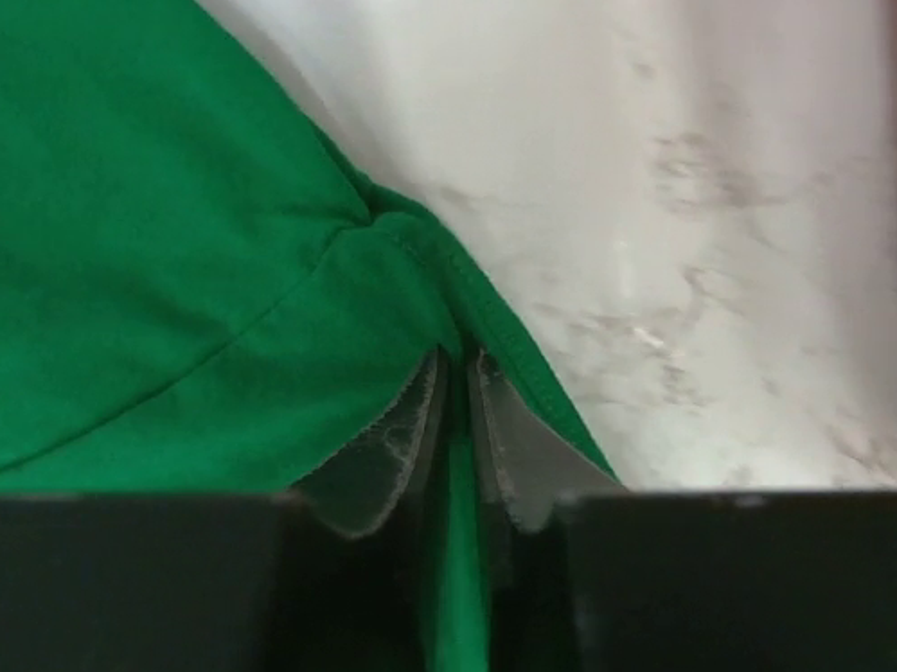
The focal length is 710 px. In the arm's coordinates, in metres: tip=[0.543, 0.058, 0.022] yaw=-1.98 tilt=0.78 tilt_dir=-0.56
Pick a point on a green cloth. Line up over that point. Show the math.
Green cloth: at (155, 291)
Spot straight below the gripper: (456, 369)
Gap right in the image: about -0.061 m
Gap up in the image: about 0.018 m
Image right, in the arm's axes = (cos(yaw), sin(yaw)) = (cos(-1.98), sin(-1.98)) = (-0.398, -0.917)
Image up, in the arm's axes = (-sin(yaw), cos(yaw)) = (0.917, -0.398)
Move = gap right * image right + gap up * image up = -0.061 * (-0.398, -0.917) + 0.018 * (0.917, -0.398) = (0.041, 0.049) m
New position = tip + move = (0.543, 0.058) + (0.041, 0.049) = (0.584, 0.107) m
Length of the move = sqrt(0.041^2 + 0.049^2) = 0.064 m
Lined up to begin with (within 0.02 m)? 0.064 >= 0.02, so no
